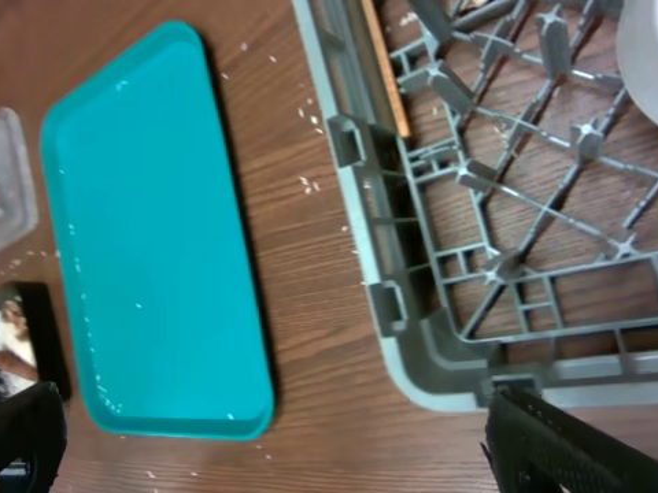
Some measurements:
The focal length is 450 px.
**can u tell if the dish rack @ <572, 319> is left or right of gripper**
Right

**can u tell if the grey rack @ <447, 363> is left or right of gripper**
Right

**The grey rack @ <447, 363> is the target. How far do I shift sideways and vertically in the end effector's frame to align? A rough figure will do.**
11 cm right; 12 cm down

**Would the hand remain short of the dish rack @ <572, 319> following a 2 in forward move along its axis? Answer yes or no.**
Yes

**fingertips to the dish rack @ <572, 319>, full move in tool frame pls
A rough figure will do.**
18 cm right; 8 cm down; 15 cm forward

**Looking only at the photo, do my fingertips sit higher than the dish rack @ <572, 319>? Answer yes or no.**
No

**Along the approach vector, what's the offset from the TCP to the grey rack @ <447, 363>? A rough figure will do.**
Approximately 15 cm

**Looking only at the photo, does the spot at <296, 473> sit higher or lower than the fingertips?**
Lower

